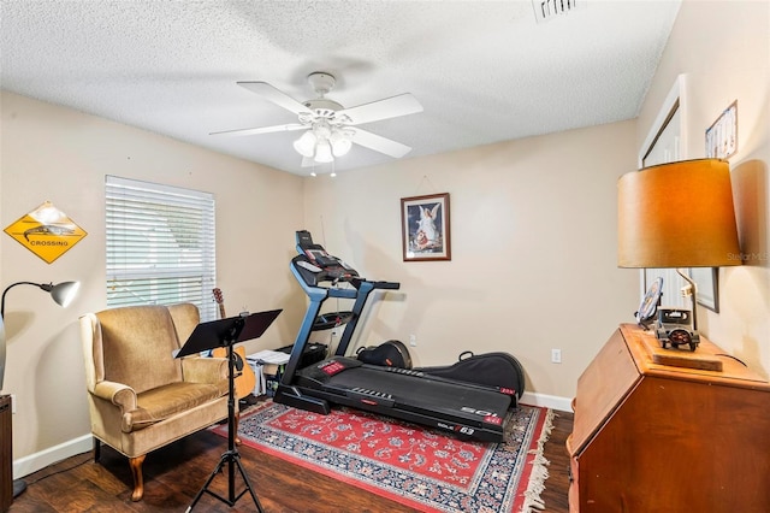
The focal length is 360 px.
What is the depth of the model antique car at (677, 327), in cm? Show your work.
Edges: (655, 333), (698, 333)
Real size ≈ 14.0 cm
Size in pixels = 698 - 655 = 43 px
Depth = focal length * real size / size in pixels = 360 * 14.0 / 43 = 117.2 cm
